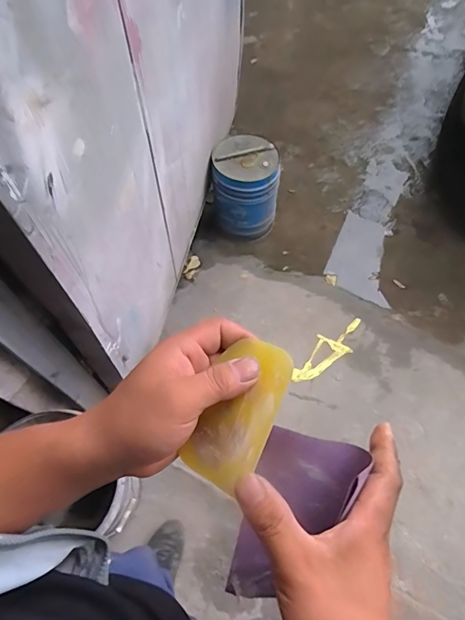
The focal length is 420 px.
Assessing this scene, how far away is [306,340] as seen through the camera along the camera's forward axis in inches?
61.56

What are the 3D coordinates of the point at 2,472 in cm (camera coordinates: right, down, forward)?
(-14.5, 10.3, 26.3)

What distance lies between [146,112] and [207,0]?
18.84 inches

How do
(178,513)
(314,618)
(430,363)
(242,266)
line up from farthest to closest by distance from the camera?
(242,266), (430,363), (178,513), (314,618)

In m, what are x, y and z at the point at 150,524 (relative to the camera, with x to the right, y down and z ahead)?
(-0.233, 0.610, 1.168)

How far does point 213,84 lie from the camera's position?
4.835 feet

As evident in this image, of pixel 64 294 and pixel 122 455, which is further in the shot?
pixel 64 294

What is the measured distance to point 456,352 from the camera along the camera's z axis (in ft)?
5.216

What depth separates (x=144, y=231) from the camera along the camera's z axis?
1.039 m

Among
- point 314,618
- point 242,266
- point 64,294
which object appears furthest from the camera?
point 242,266

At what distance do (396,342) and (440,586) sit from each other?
80.6 cm

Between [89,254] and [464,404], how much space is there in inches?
53.88

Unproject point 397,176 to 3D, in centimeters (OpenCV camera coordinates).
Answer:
(79.7, -64.3, 202.9)

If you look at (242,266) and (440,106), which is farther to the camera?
(440,106)

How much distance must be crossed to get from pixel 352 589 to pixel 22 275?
0.630m

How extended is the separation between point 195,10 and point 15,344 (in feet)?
3.147

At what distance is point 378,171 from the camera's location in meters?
2.050

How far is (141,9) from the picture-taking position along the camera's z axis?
82.7 cm

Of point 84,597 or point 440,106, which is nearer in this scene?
point 84,597

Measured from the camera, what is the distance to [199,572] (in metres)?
1.097

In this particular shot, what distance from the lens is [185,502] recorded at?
118.5 cm

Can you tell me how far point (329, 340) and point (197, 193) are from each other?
0.737 metres

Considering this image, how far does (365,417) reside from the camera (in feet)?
4.406
